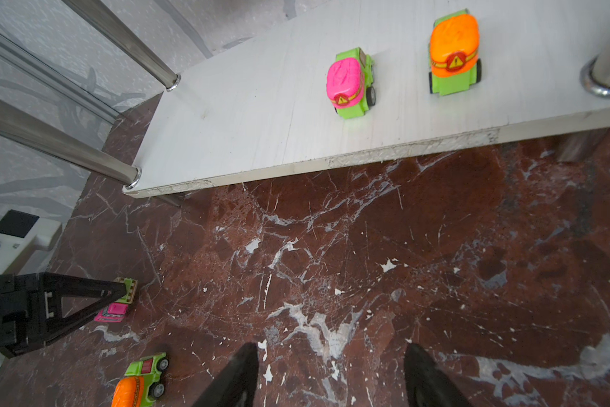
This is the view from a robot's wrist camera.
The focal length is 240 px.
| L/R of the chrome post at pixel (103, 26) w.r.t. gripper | left |
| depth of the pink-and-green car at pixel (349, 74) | 167 millimetres |
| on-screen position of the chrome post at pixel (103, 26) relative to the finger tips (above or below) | above |
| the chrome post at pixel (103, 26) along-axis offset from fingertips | 302 millimetres |
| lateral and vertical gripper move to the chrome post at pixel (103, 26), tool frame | left by 266 millimetres / up by 147 millimetres |
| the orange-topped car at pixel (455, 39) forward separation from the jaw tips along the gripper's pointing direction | 100 millimetres |
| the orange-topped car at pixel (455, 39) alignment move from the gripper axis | right by 74 millimetres / up by 108 millimetres |
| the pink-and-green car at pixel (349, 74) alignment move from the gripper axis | right by 18 millimetres / up by 93 millimetres |
